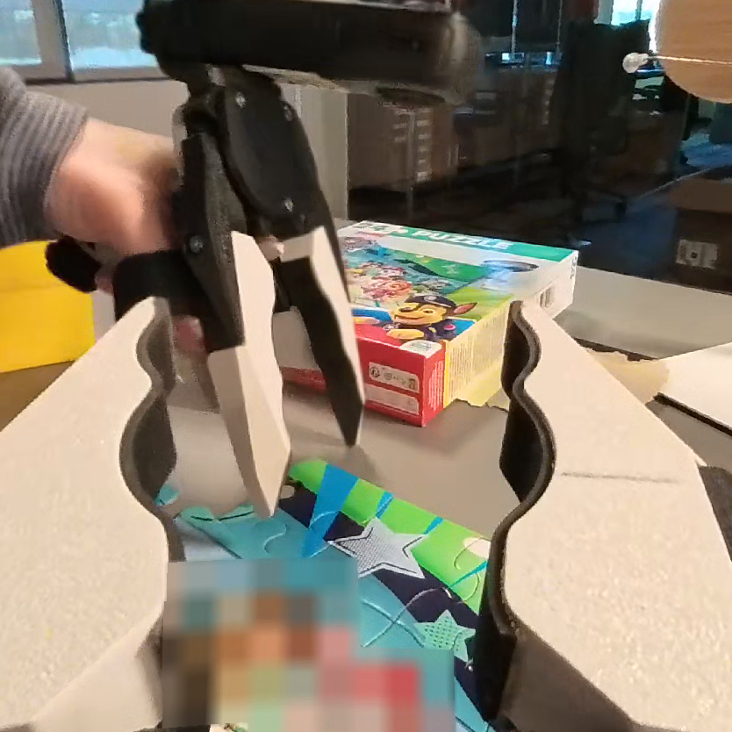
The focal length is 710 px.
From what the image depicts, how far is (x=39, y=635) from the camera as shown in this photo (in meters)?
0.069

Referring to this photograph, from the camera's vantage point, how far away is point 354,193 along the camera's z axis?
13.630ft

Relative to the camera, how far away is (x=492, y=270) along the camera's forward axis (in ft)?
1.496

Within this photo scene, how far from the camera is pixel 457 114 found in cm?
414.4

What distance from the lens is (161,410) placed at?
10.3 cm

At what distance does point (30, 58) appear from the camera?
115.86 inches

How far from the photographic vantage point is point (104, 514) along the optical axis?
8.3cm

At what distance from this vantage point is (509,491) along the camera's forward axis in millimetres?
304
